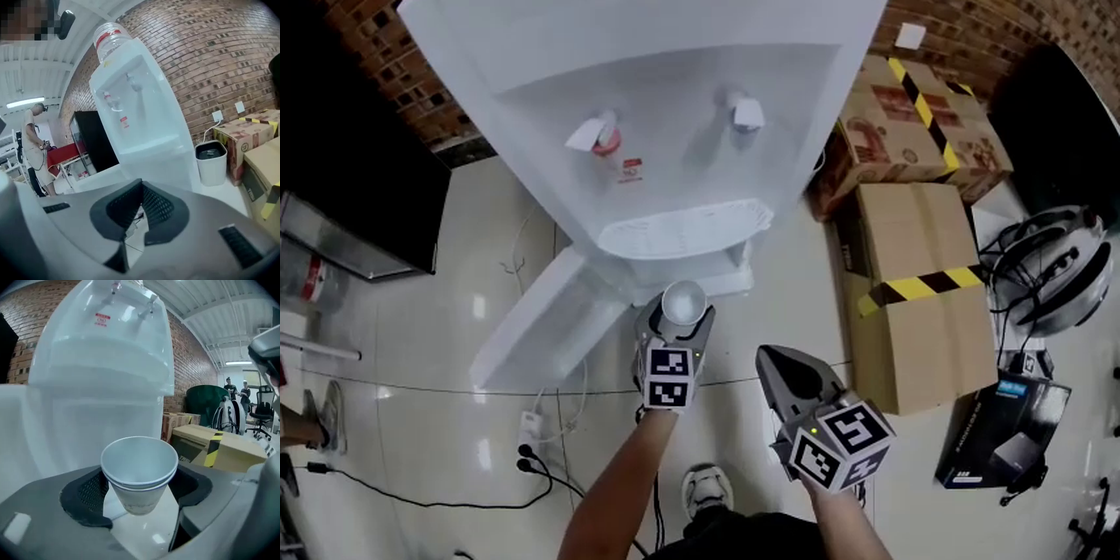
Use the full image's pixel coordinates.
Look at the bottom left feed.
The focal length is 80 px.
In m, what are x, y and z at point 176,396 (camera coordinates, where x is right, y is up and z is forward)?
(0.528, 0.336, 1.135)

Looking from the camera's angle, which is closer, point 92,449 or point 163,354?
point 92,449

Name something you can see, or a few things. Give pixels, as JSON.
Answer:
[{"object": "cup", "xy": [139, 471]}]

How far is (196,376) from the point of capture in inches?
57.55

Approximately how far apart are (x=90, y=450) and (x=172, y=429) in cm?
47.0

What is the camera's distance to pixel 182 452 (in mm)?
467

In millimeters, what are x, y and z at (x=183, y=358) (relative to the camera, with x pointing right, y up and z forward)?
(754, 1046, 1149)

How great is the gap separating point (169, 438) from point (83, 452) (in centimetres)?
47.8

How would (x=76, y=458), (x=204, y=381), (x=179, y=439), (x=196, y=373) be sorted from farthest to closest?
(x=204, y=381) > (x=196, y=373) > (x=179, y=439) > (x=76, y=458)

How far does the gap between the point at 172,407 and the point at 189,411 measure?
36.9cm

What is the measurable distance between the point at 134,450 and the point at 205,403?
1312 millimetres

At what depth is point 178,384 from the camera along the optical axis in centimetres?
112.5

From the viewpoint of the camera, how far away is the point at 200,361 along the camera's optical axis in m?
1.59

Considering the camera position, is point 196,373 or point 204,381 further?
point 204,381

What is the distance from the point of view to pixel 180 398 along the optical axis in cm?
120.5

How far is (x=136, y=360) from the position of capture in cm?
14.3

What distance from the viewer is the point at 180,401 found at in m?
1.20

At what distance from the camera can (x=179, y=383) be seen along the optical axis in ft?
3.74
